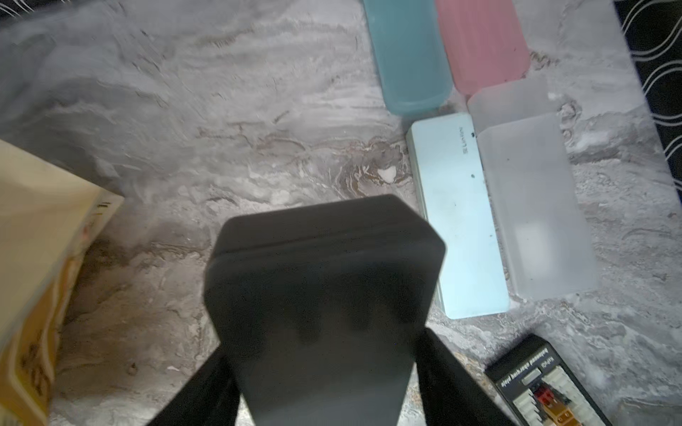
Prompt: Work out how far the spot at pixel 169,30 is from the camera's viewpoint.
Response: It's about 31.8 cm away.

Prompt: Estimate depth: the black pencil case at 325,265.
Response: I'd say 6.0 cm.

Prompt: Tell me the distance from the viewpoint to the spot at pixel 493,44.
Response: That's 28.9 cm.

